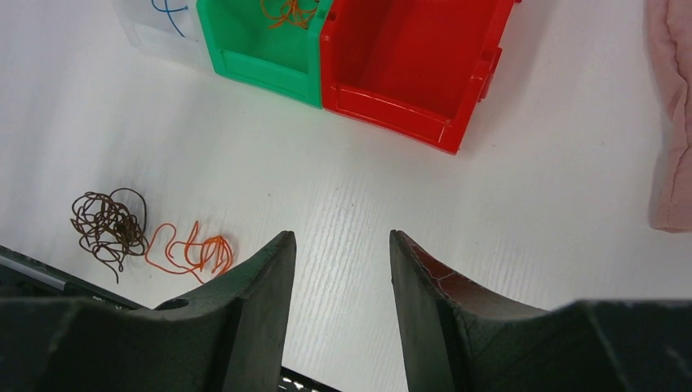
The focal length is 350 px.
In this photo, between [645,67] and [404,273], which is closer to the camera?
[404,273]

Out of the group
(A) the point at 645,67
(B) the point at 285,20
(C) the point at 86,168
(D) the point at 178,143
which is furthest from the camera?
(C) the point at 86,168

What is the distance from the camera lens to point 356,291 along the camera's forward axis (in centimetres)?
31.3

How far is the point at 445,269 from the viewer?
3.90 inches

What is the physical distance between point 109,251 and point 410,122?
36.1cm

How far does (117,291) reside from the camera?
394 millimetres

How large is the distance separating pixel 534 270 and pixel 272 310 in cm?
24.2

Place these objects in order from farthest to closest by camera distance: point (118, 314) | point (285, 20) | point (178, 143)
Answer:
1. point (178, 143)
2. point (285, 20)
3. point (118, 314)

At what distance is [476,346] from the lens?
0.170 ft

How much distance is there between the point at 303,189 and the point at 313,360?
0.157 meters

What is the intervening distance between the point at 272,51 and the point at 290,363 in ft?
0.999

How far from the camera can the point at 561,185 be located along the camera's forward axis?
0.272 m

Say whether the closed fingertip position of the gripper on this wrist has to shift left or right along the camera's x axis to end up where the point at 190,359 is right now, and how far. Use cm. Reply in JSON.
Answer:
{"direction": "left", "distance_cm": 2.2}

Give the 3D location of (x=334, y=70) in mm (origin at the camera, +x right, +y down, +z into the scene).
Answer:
(-8, -99, 275)

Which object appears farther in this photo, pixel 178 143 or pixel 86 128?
pixel 86 128

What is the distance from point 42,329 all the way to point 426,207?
0.286 m

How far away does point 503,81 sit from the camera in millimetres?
291

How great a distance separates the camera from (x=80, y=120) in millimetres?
434

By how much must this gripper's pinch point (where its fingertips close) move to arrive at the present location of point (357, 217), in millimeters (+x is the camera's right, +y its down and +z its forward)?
(14, 2, 169)

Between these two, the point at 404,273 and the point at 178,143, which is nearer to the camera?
the point at 404,273

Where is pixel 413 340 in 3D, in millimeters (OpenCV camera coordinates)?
(19, 40, 98)

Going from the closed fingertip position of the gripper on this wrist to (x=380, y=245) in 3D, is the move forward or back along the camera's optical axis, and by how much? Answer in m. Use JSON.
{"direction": "forward", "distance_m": 0.160}

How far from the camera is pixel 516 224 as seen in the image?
279 mm

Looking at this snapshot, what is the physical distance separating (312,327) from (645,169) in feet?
0.965

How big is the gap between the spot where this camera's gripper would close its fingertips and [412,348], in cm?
6.0

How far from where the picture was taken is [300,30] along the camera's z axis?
349 millimetres

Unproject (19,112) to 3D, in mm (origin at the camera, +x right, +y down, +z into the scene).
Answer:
(-435, -114, 469)
